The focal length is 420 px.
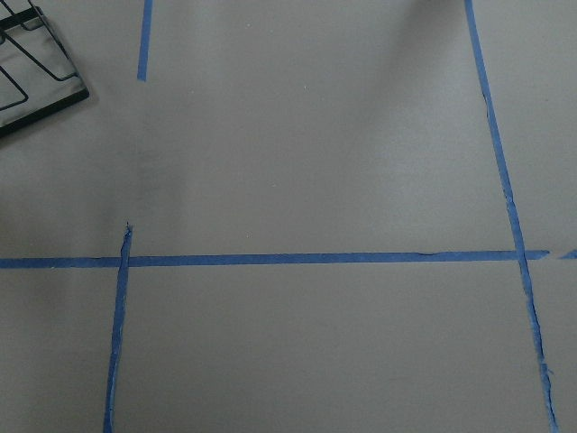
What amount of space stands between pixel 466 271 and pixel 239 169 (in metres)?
0.256

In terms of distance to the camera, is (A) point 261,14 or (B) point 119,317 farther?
(A) point 261,14

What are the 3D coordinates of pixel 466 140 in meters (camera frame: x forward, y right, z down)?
(0.469, 0.199, -0.088)

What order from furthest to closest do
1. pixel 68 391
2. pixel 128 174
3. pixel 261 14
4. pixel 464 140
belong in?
pixel 261 14
pixel 464 140
pixel 128 174
pixel 68 391

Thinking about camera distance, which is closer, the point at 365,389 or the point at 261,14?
the point at 365,389

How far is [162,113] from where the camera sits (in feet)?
1.510

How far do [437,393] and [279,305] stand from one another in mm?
167

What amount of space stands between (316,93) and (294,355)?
0.937 ft

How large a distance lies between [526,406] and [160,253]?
1.231 feet

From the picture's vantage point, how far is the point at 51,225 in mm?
415

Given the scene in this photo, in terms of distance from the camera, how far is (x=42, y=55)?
1.547ft

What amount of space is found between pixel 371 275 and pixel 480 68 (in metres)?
0.291

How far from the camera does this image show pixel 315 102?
1.556 ft

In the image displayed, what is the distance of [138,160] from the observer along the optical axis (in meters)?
0.441

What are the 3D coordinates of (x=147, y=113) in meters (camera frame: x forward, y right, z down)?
(0.459, -0.155, -0.116)

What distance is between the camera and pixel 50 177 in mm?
430

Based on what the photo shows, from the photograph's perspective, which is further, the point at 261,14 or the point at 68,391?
the point at 261,14

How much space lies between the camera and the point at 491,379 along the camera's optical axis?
393 mm

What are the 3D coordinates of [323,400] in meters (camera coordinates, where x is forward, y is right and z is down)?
(0.380, 0.031, 0.164)

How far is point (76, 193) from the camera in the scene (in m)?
0.427

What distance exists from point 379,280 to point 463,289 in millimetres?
85

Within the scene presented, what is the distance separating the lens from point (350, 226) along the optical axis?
43.2 cm

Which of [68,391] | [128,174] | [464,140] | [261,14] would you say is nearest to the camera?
[68,391]
